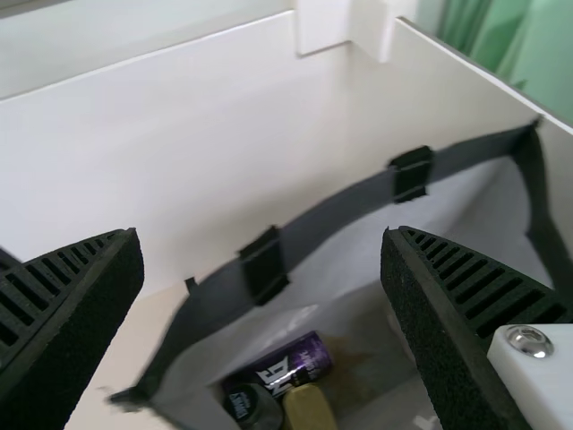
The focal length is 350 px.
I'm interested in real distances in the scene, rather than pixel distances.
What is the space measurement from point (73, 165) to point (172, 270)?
0.872 ft

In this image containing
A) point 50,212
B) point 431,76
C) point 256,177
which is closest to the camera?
point 431,76

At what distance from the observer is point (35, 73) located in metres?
0.32

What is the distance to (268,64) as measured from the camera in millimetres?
403

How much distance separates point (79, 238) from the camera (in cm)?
46.6

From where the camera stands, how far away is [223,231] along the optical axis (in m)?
0.59

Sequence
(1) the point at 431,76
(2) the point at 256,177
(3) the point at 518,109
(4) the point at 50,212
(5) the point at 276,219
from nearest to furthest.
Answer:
(3) the point at 518,109
(1) the point at 431,76
(4) the point at 50,212
(2) the point at 256,177
(5) the point at 276,219

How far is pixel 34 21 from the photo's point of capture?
11.75 inches

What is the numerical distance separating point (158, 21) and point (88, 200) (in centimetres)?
22.9

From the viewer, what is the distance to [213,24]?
0.35 meters

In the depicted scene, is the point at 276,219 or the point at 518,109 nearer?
the point at 518,109

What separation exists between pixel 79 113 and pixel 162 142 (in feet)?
0.30

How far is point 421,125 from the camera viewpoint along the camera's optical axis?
1.212 feet

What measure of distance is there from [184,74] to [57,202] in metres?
0.22

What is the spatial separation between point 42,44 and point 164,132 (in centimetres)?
13.6

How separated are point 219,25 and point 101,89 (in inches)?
5.29

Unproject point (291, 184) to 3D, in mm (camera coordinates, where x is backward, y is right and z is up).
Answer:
(-576, 7, 48)

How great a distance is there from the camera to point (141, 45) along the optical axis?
34.0 centimetres

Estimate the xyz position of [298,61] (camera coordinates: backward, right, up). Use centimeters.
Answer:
(-41.7, 1.4, 18.2)

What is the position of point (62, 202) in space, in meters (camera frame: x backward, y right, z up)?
(-0.417, -0.269, 0.014)

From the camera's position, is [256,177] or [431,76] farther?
[256,177]

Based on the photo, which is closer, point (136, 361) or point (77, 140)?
point (77, 140)

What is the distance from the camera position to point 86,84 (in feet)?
1.10
